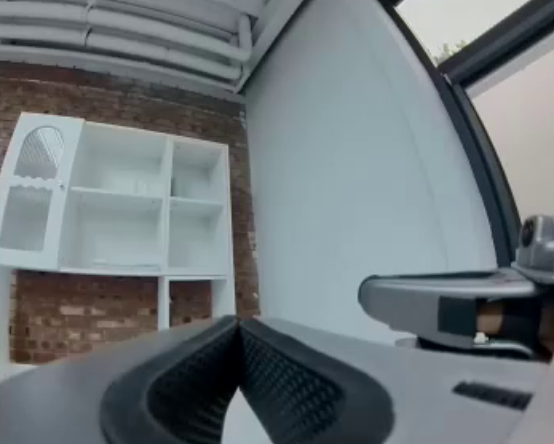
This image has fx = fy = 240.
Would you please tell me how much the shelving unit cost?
Can't tell from a photo.
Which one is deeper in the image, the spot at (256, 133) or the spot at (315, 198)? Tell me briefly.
The spot at (256, 133) sits farther back.
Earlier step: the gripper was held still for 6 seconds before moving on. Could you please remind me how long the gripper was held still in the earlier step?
6 seconds.
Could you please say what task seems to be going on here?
Unclear; possibly moving a gripper near a cabinet.
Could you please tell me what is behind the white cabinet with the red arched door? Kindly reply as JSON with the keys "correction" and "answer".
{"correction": "The cabinet's arched-pane door is white, not red.", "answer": "a brick wall"}
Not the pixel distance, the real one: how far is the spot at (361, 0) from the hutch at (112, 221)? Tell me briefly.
Looks like 63.8 inches.
